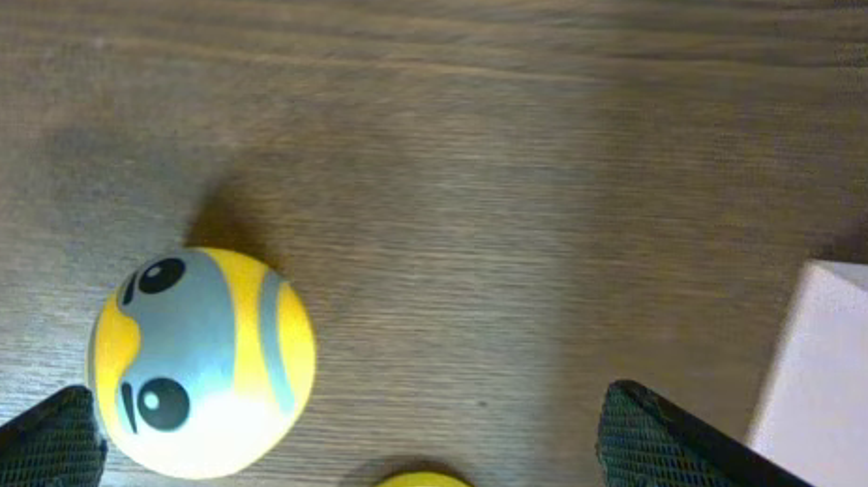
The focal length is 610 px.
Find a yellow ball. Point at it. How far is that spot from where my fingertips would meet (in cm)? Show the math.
Where the fingertips would meet: at (349, 417), depth ~ 9.5 cm
Yellow ball: at (201, 349), depth ~ 13.9 cm
Ahead = object depth - fingertip depth = 13.9 - 9.5 = 4.4 cm
Right of the fingertips ~ -3.4 cm
Down from the fingertips ~ 0.0 cm
Total distance = sqrt(ahead**2 + right**2 + down**2) = sqrt(4.4**2 + (-3.4)**2 + 0.0**2) = 5.6 cm
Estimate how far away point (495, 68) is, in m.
0.168
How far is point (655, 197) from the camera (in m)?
0.174
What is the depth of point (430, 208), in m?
0.180
